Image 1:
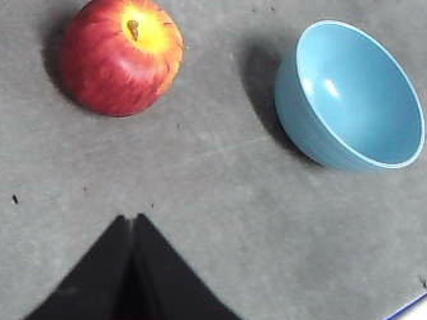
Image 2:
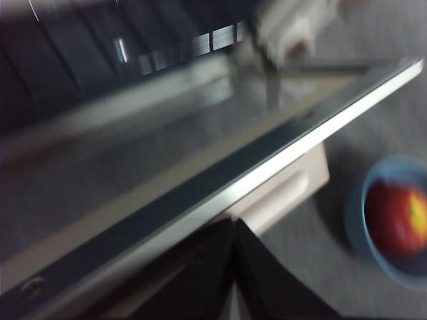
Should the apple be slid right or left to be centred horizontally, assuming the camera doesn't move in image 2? Left
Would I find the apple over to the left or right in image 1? Left
